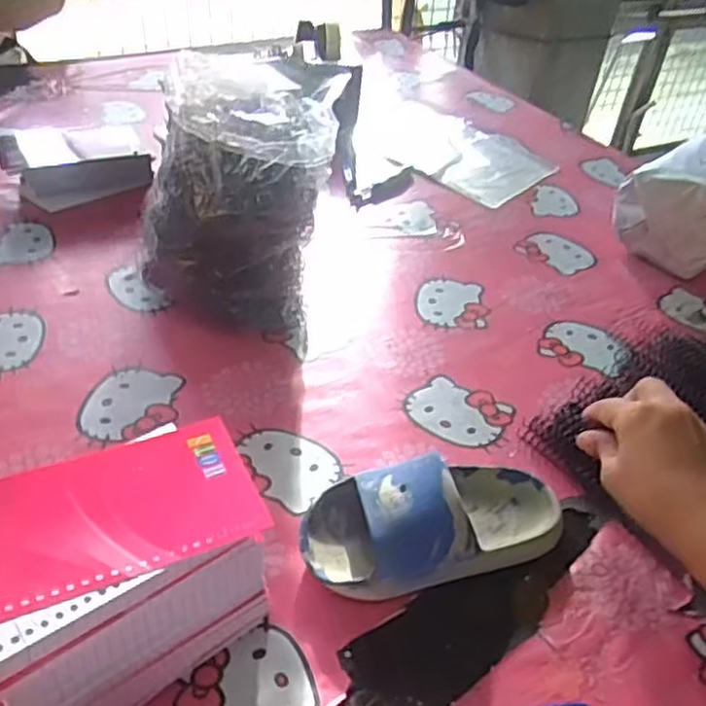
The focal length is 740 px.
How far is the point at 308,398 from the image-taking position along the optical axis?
602mm

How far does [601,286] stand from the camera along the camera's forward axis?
0.79 metres

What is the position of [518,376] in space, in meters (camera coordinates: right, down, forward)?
(0.144, 0.021, 0.645)

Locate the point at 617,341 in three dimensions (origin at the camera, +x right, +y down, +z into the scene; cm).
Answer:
(24.7, -1.0, 69.3)

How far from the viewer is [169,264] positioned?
626 mm

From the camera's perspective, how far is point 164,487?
37.4 centimetres

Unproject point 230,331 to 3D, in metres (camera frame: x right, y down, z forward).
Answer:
(-0.107, -0.019, 0.648)

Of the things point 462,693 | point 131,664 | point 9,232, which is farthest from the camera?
point 9,232

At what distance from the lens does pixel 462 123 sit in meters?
1.12

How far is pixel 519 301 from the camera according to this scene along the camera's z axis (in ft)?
2.41

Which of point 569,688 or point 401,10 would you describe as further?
point 401,10

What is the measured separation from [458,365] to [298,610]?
0.919ft

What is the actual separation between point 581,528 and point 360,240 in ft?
1.33

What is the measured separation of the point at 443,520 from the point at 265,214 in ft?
0.93

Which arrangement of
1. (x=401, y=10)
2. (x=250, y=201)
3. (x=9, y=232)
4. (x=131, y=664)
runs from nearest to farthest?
(x=131, y=664) → (x=250, y=201) → (x=9, y=232) → (x=401, y=10)

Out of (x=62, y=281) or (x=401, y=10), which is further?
(x=401, y=10)

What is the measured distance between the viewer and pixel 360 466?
1.800 feet

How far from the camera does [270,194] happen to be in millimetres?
581

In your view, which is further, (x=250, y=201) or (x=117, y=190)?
(x=117, y=190)

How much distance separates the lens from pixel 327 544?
0.48 m

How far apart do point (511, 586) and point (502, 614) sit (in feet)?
0.06

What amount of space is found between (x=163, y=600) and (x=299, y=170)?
13.88 inches

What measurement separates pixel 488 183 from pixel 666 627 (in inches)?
24.59
